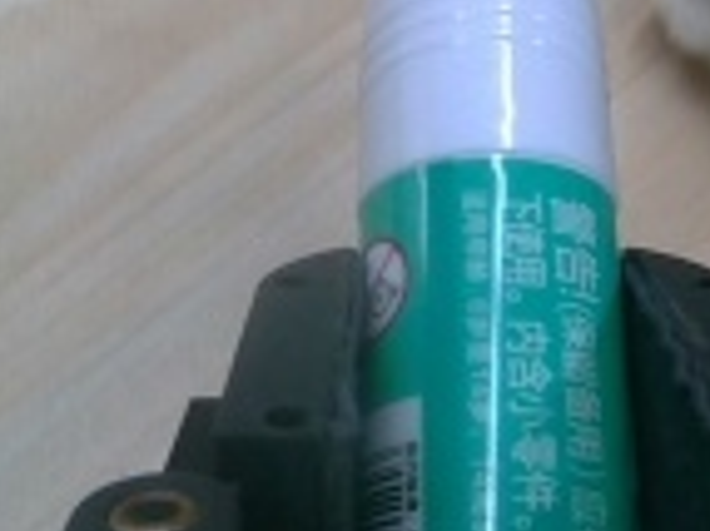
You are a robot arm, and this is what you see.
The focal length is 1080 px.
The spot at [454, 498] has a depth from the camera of 8.5 centimeters.
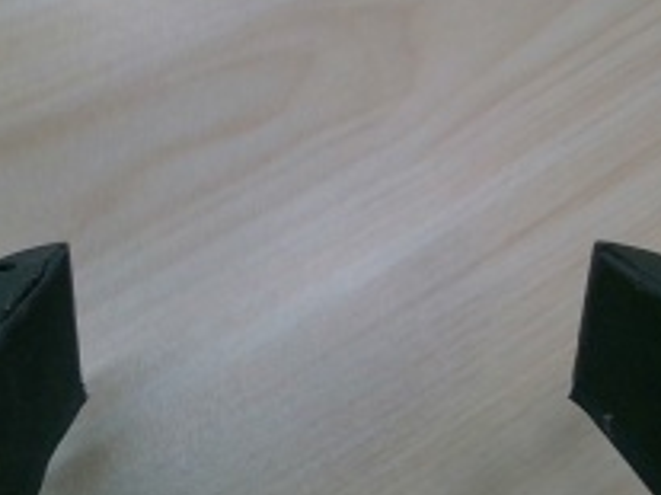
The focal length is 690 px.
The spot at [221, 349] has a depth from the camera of 12.2 centimeters.
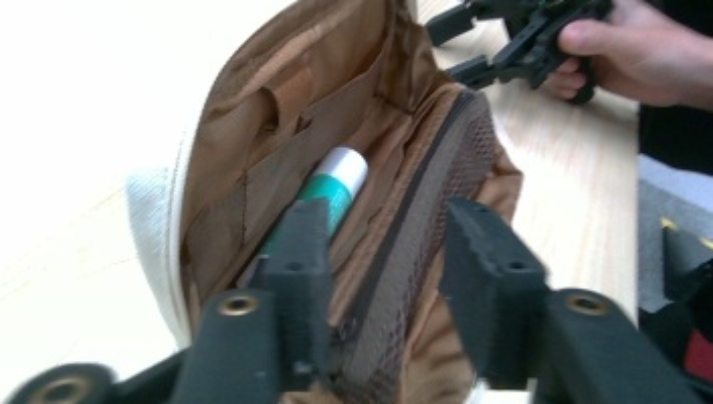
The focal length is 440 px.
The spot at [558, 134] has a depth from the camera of 36.5 centimeters.
